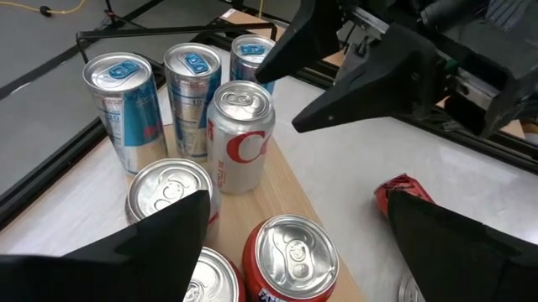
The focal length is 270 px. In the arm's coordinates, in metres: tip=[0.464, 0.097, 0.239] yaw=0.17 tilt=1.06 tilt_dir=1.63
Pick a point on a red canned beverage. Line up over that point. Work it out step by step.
Red canned beverage: pixel (290, 255)
Spot straight below the gripper: (264, 262)
Error right in the picture ≈ 0.015 m
Error up in the picture ≈ 0.006 m
Picture right, in the arm's axes = (cos(yaw), sin(yaw)) = (cos(0.17), sin(0.17)) = (0.986, 0.169)
Picture up, in the arm's axes = (-sin(yaw), cos(yaw)) = (-0.169, 0.986)
Move = error right × picture right + error up × picture up = 0.015 × (0.986, 0.169) + 0.006 × (-0.169, 0.986) = (0.014, 0.008) m
Target = tip + move = (0.464, 0.097) + (0.014, 0.008) = (0.478, 0.105) m
Distance to move = √(0.014² + 0.008²) = 0.016 m
Lined up to begin with (within 0.02 m)? 0.016 < 0.02, so yes
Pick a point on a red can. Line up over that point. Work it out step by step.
Red can: pixel (402, 183)
Spot straight below the gripper: (264, 262)
Error right in the picture ≈ 0.197 m
Error up in the picture ≈ 0.145 m
Picture right, in the arm's axes = (cos(yaw), sin(yaw)) = (cos(0.17), sin(0.17)) = (0.986, 0.169)
Picture up, in the arm's axes = (-sin(yaw), cos(yaw)) = (-0.169, 0.986)
Move = error right × picture right + error up × picture up = 0.197 × (0.986, 0.169) + 0.145 × (-0.169, 0.986) = (0.170, 0.176) m
Target = tip + move = (0.464, 0.097) + (0.170, 0.176) = (0.634, 0.273) m
Distance to move = √(0.170² + 0.176²) = 0.245 m
Lined up to begin with (within 0.02 m)? 0.245 ≥ 0.02, so no
